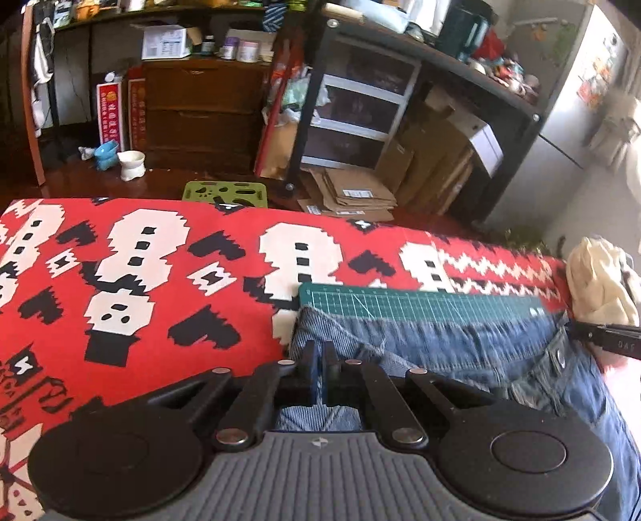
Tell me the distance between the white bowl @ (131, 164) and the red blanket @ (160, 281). Around 45.6 inches
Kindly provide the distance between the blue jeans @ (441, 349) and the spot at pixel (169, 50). Around 49.6 inches
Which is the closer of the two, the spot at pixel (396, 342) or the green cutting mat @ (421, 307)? The spot at pixel (396, 342)
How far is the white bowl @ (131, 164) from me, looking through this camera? Around 39.2 inches
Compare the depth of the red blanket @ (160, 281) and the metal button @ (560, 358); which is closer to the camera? The red blanket
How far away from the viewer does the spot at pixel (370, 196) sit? Around 49.2 inches
